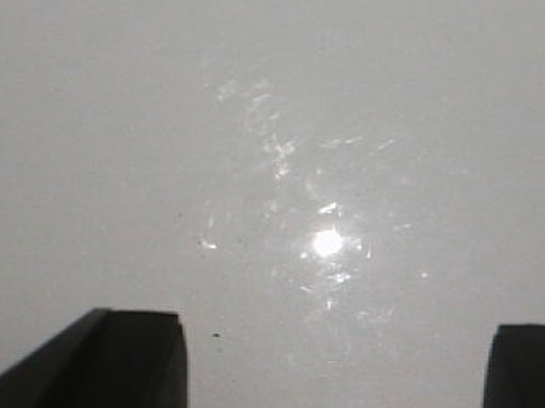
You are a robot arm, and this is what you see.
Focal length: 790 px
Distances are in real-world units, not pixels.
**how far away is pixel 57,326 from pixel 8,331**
2.3 cm.

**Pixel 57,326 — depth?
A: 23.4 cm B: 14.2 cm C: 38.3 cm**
C

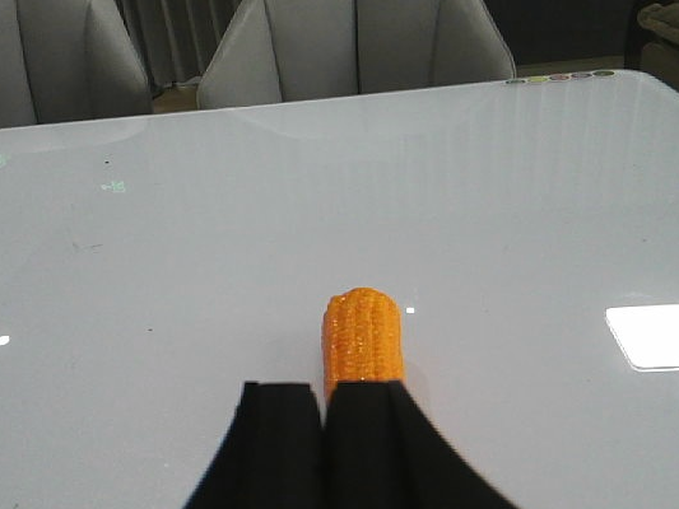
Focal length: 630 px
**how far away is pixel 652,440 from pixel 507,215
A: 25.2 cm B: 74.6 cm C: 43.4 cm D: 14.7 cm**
A

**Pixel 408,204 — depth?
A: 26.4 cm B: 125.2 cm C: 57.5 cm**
C

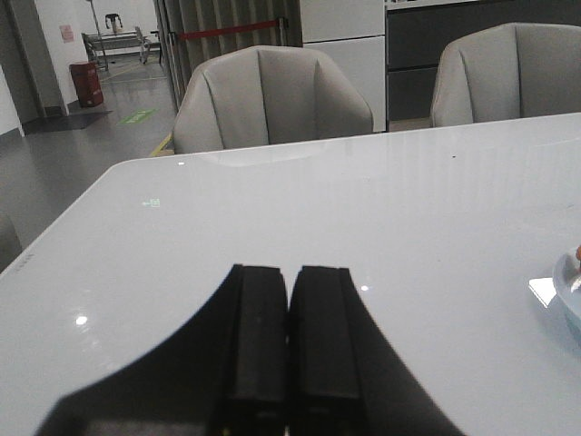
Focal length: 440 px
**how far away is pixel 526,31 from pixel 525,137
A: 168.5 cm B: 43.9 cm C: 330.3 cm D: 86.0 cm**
B

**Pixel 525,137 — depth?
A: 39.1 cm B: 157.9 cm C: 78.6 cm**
C

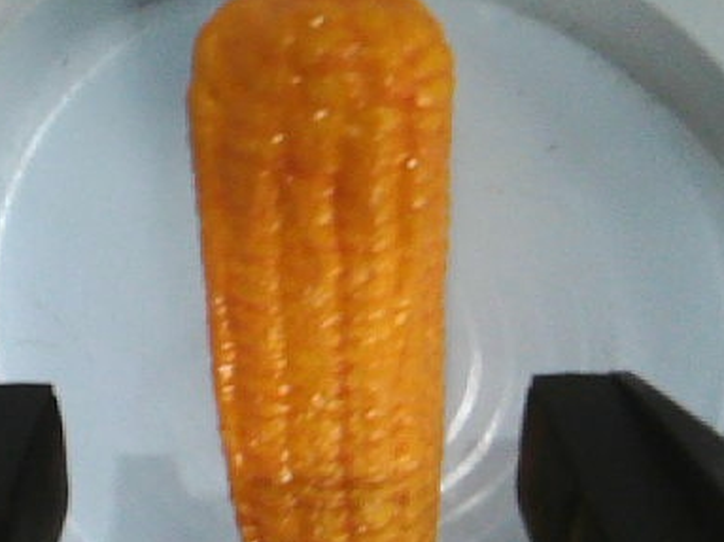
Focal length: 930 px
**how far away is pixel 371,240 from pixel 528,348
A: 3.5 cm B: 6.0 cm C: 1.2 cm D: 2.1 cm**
B

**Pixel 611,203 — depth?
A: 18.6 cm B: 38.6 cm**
A

